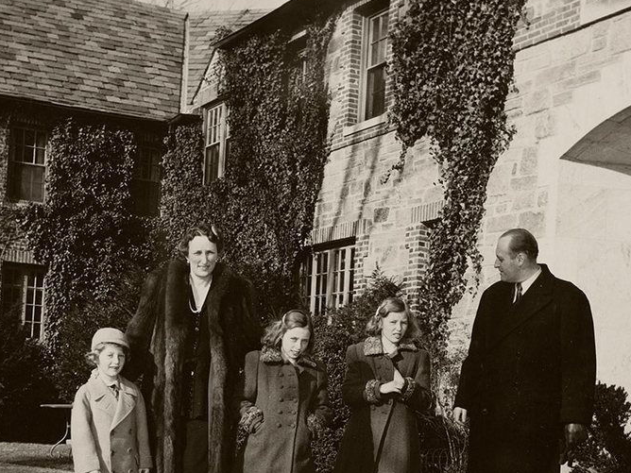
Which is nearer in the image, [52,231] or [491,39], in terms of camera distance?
[491,39]

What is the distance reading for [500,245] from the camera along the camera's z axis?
19.8ft

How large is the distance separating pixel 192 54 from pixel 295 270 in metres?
8.31

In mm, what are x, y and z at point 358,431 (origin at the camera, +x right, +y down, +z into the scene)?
(251, 1140, 6186)

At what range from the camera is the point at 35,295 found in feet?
64.7

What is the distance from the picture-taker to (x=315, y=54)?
52.7 ft

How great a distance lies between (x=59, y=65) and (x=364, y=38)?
7.88m

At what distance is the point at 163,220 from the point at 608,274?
1112cm

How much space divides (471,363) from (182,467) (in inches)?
68.6

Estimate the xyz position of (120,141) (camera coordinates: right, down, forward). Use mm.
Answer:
(-3726, -1820, 20471)

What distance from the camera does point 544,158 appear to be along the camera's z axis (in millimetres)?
10870

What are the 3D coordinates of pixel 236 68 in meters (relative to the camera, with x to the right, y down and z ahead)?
(-1.33, -2.84, 18.13)

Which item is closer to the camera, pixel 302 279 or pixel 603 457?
pixel 603 457

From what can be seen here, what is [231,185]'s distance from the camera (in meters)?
17.7

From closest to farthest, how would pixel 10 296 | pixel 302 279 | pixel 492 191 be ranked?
pixel 492 191 → pixel 302 279 → pixel 10 296

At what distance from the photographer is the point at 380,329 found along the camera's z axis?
20.6ft

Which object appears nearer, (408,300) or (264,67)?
(408,300)

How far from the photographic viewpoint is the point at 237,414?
588cm

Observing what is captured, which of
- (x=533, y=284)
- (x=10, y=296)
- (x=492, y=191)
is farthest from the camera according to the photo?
(x=10, y=296)

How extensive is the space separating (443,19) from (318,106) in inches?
136

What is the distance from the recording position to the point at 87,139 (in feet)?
66.2

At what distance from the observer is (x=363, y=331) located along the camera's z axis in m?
11.5

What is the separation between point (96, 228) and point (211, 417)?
14462 mm
